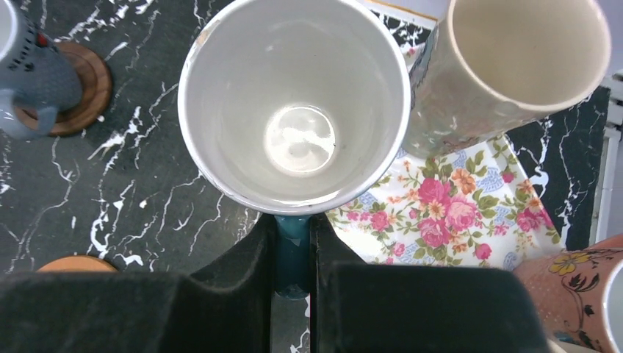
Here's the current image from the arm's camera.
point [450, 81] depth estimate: 183 mm
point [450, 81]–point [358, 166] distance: 98 mm
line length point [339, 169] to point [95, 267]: 237 mm
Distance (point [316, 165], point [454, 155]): 204 mm
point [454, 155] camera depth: 304 mm
